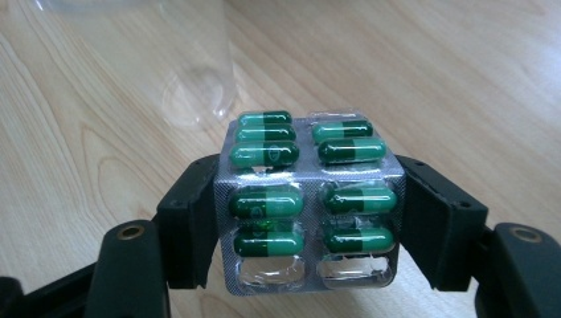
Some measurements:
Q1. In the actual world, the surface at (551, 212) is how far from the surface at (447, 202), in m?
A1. Around 0.124 m.

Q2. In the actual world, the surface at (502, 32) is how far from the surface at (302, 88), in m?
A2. Around 0.140 m.

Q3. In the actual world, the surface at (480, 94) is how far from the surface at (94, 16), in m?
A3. Around 0.275 m.

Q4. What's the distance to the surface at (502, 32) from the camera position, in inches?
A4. Approximately 7.5 in.

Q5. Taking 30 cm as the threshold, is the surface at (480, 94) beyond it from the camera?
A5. No

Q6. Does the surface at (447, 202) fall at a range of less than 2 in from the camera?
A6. No

